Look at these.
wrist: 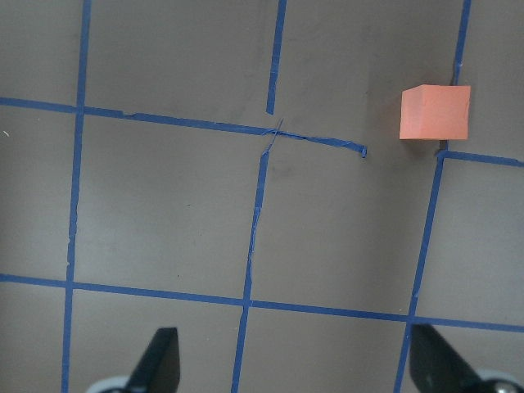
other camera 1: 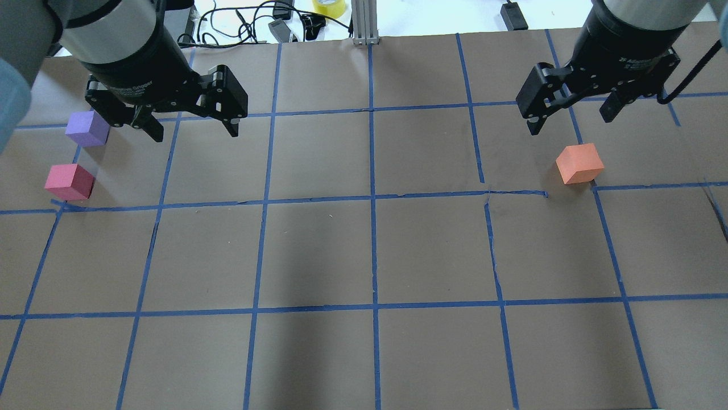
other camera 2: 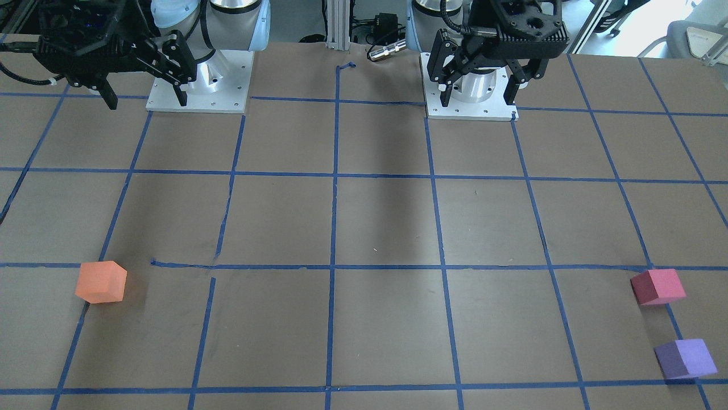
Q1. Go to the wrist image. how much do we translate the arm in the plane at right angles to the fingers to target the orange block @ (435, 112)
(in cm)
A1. 18.7 cm to the right and 12.7 cm up, roughly.

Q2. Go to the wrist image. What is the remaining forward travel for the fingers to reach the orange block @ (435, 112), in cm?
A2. Estimated 30.0 cm.

